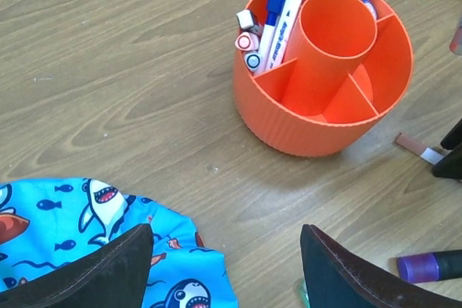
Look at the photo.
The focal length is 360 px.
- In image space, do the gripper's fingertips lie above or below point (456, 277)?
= above
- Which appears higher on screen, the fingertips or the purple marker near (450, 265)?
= the fingertips
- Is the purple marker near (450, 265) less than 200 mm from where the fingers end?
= nope
